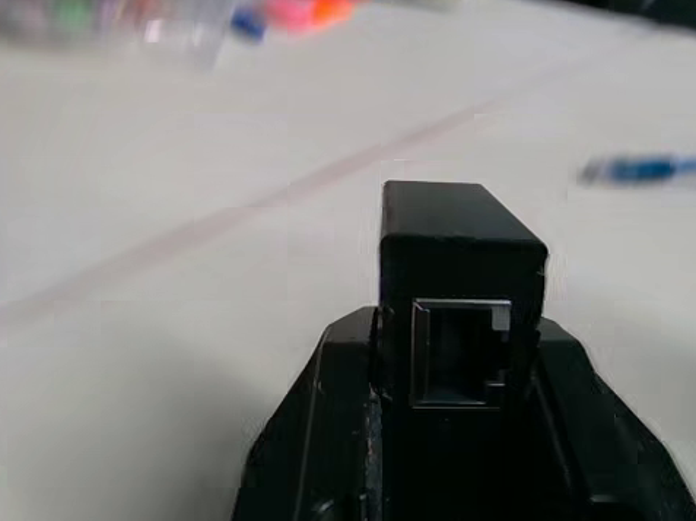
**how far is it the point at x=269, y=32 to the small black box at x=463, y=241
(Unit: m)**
around 0.392 meters

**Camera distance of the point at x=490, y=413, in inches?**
around 2.7 inches

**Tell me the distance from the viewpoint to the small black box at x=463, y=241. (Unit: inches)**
around 2.7 inches

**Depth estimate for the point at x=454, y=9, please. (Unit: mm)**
around 537 millimeters

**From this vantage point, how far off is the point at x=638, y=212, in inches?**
around 9.1 inches

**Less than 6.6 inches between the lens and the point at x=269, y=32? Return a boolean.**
false

